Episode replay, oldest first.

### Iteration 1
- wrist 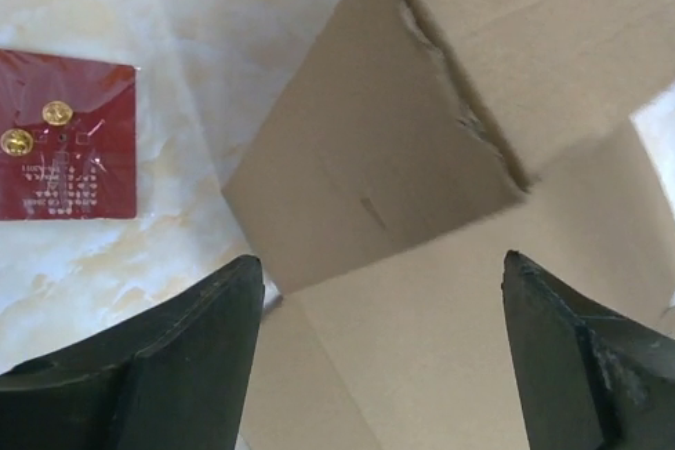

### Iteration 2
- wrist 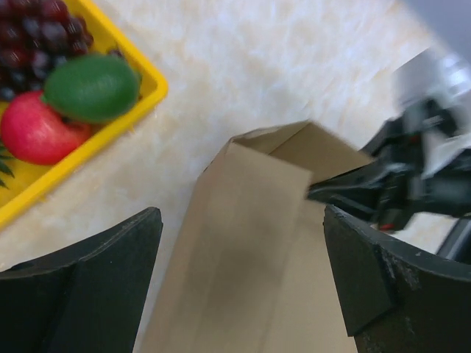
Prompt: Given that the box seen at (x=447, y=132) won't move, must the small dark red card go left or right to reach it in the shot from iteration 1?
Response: right

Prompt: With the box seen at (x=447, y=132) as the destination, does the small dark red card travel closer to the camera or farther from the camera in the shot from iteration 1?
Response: closer

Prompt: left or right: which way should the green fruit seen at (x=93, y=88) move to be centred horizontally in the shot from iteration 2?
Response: right

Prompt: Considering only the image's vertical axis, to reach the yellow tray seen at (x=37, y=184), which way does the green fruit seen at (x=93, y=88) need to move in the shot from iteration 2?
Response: down

